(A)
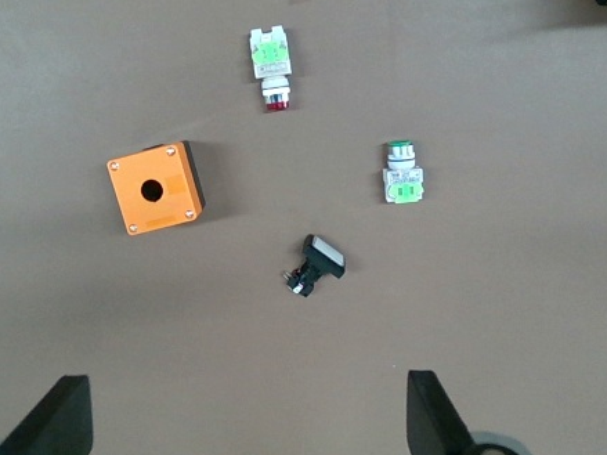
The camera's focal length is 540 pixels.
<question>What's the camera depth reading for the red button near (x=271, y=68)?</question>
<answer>21.3 inches from the camera.</answer>
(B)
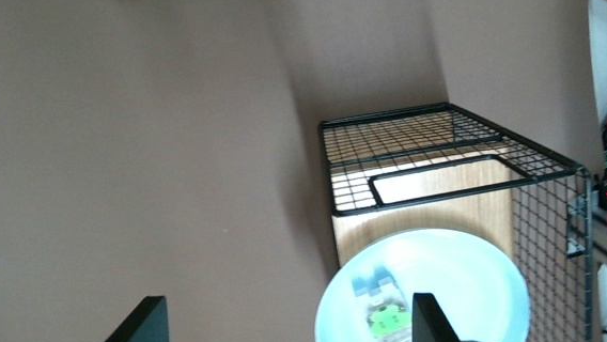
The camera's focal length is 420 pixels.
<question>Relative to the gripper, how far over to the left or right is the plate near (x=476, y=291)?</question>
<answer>Looks like 5.9 inches to the right.</answer>
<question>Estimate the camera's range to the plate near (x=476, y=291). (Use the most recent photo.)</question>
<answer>The plate near (x=476, y=291) sits about 14.5 inches away.</answer>
